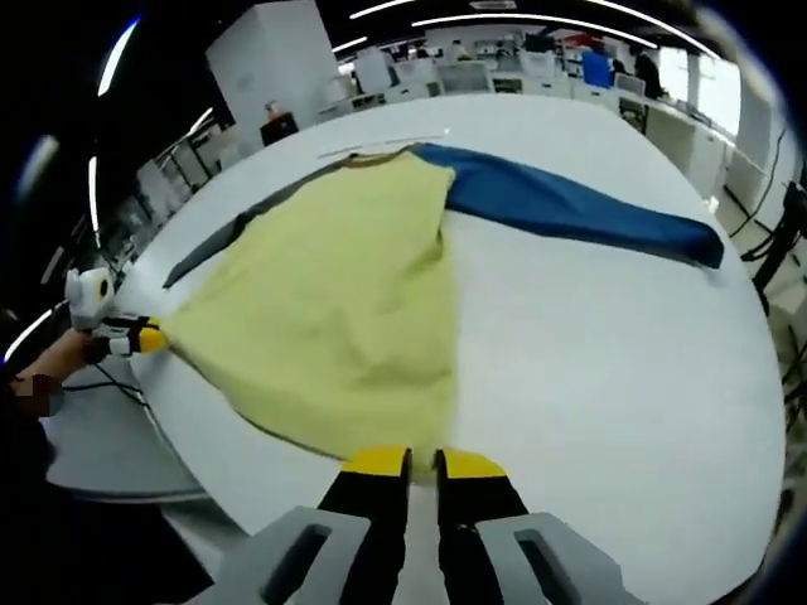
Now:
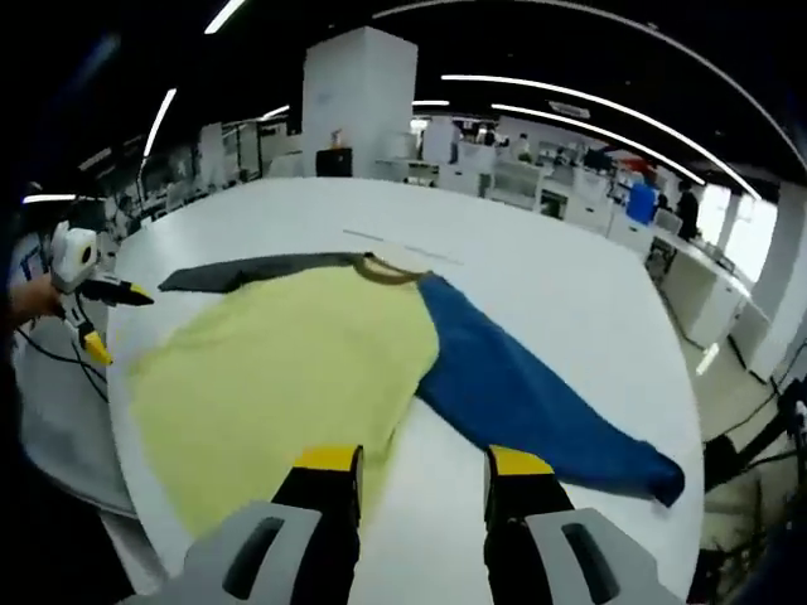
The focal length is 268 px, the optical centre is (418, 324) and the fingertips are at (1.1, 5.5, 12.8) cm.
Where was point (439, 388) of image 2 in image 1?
[467, 198]
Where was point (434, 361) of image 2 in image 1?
[452, 185]
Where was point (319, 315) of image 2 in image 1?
[330, 204]
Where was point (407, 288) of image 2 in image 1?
[401, 157]
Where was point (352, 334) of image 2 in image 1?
[367, 199]
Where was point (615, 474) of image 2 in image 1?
[657, 237]
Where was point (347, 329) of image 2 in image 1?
[359, 201]
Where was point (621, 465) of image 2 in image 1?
[658, 231]
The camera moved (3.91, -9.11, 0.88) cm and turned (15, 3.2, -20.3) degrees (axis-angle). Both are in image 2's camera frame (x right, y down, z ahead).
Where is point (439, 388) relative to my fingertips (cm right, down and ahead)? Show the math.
Match in image 1: (467, 198)
Lens distortion: too large to triangulate
Depth: about 24.0 cm
Right of the camera: about 1.9 cm
Down from the camera: about 5.9 cm
From the fingertips = (right, down, depth) - fingertips = (1.9, 5.9, 24.0) - (1.1, 5.5, 12.8) = (0.8, 0.4, 11.2) cm
If I closed now, would that point be between the fingertips? no
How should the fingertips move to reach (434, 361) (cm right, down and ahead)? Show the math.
Match in image 1: (452, 185)
Lens distortion: too large to triangulate
Depth: about 26.3 cm
Right of the camera = (x - centre x) * depth / focal length = (434 - 418) * 26.3 / 268 = 1.6 cm
Down from the camera = (y - centre y) * depth / focal length = (361 - 324) * 26.3 / 268 = 3.6 cm
From the fingertips = (right, down, depth) - fingertips = (1.6, 3.6, 26.3) - (1.1, 5.5, 12.8) = (0.5, -1.9, 13.5) cm
If I closed now, would that point be between the fingertips? no
